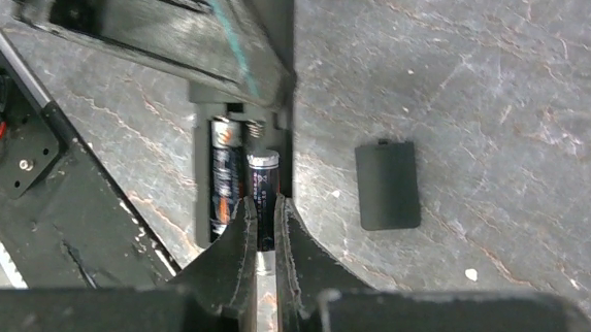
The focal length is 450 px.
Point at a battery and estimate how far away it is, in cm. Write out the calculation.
Pixel: (263, 160)
Edges: (263, 151), (263, 272)
Size in pixels = 272 - 151 = 121 px
True size ≈ 3.9 cm
Depth = focal length × true size / size in pixels = 450 × 3.9 / 121 = 14.5 cm
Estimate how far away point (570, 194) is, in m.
0.264
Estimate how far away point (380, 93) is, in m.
0.307
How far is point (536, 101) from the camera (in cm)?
27.6
